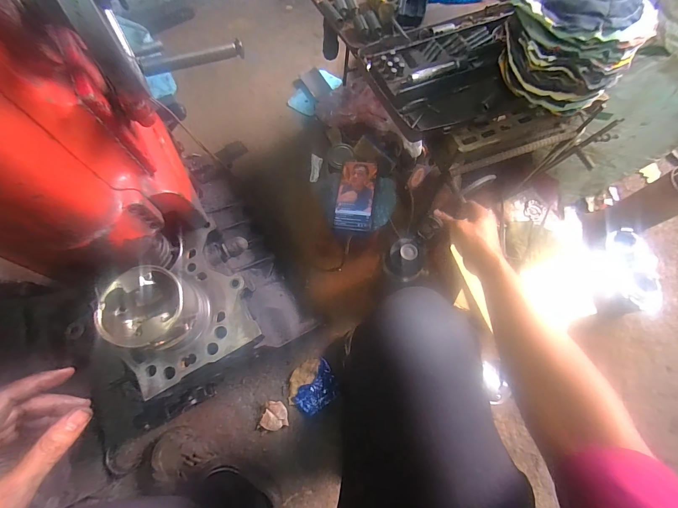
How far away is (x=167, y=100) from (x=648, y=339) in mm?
1169

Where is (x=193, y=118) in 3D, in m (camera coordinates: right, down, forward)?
(-0.439, -0.409, 0.929)

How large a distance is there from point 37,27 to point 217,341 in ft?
1.12

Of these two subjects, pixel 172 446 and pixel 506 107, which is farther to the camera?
pixel 172 446

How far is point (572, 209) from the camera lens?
82.6cm

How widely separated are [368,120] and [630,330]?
0.83 m

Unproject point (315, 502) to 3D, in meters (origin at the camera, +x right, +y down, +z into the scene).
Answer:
(-0.046, 0.493, 0.611)

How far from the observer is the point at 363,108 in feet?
2.63

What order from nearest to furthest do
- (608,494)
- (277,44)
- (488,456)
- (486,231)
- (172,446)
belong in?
(608,494) → (488,456) → (486,231) → (172,446) → (277,44)

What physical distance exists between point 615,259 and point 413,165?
21.49 inches

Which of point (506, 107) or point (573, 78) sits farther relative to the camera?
point (506, 107)

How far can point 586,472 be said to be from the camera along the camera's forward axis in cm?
24.6

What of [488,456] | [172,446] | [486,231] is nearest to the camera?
[488,456]

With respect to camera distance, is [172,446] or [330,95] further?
[330,95]

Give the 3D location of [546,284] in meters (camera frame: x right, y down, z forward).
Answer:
(0.553, 0.081, 0.821)

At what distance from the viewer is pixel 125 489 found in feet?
2.00

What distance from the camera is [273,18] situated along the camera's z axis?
1101 millimetres

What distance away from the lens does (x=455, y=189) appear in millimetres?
514

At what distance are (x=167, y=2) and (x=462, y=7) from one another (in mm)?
1029

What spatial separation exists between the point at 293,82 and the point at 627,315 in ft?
3.73

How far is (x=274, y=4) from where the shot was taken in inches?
44.55

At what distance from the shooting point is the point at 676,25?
1.775 ft

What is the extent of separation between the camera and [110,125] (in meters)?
0.30
